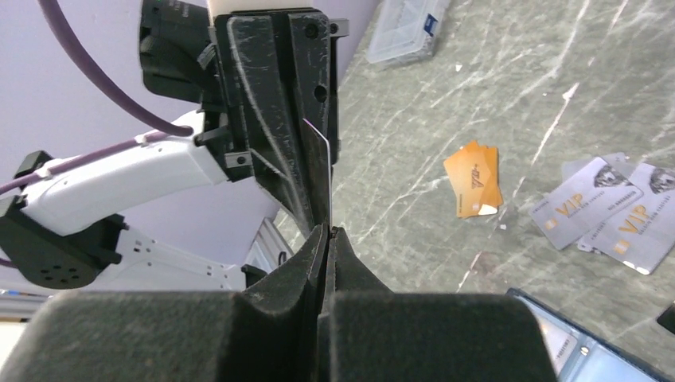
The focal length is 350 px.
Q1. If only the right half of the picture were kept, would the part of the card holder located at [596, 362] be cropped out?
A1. no

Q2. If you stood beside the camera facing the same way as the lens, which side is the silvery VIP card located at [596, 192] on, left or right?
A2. right

